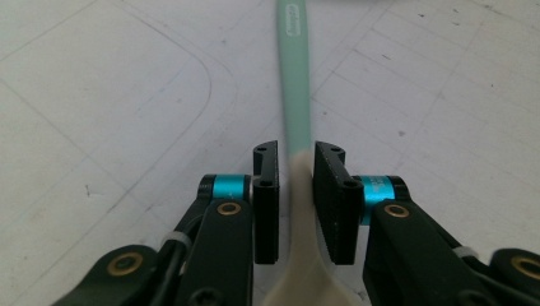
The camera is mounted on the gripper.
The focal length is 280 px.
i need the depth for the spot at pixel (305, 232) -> I'd say 89 mm.
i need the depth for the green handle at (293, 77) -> I'd say 129 mm.
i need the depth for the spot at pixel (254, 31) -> I'd say 146 mm.
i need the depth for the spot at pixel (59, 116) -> I'd say 121 mm.
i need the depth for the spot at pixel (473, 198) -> I'd say 110 mm.
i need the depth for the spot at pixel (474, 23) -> I'd say 153 mm.
